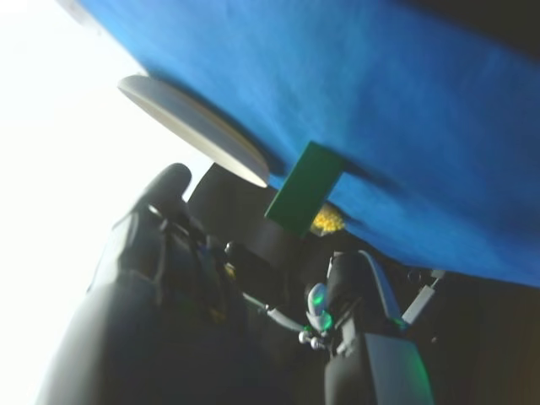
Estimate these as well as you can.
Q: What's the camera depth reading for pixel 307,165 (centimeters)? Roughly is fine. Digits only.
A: 18
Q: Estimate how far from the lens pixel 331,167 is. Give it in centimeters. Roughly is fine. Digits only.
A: 18
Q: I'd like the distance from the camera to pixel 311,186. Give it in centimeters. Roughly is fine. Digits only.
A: 18
